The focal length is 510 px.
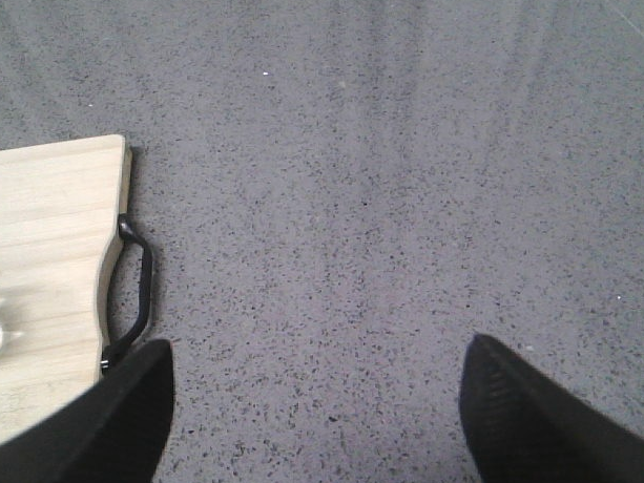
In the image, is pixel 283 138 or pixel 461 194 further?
pixel 283 138

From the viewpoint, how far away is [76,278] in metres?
0.31

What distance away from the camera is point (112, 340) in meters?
0.30

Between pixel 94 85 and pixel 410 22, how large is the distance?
0.30 metres

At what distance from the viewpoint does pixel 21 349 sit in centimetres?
28.1

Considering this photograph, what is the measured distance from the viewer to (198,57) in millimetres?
482

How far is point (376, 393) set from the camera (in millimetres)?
273

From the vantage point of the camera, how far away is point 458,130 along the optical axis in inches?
15.74

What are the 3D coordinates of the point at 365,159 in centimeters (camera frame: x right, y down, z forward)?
(3.2, -6.2, 38.6)

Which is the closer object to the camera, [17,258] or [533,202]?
[17,258]

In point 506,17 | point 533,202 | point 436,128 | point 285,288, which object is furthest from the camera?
point 506,17

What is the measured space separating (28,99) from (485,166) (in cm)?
39.0

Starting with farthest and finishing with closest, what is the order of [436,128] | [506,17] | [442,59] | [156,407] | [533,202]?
[506,17] > [442,59] > [436,128] > [533,202] > [156,407]

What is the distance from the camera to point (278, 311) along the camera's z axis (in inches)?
12.10

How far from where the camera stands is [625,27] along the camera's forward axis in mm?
476

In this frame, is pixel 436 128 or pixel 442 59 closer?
pixel 436 128

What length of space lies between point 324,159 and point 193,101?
13.6 cm

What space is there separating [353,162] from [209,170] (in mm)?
108

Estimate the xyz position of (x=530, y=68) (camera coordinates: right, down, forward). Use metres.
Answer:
(0.180, -0.150, 0.445)

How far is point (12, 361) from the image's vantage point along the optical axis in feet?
0.91

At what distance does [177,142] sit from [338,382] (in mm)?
237

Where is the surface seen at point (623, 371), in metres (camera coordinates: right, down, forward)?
(0.159, 0.068, 0.274)

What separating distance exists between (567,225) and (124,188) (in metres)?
0.30
